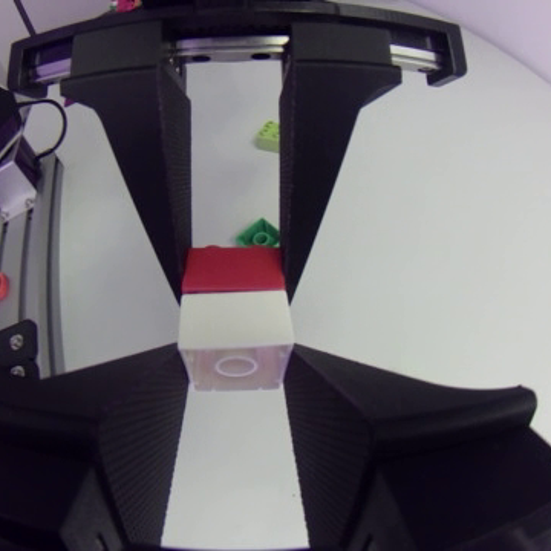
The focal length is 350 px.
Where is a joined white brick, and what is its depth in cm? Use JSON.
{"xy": [234, 340], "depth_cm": 10.2}
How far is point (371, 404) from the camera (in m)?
0.047
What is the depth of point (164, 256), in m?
0.109
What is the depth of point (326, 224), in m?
0.315
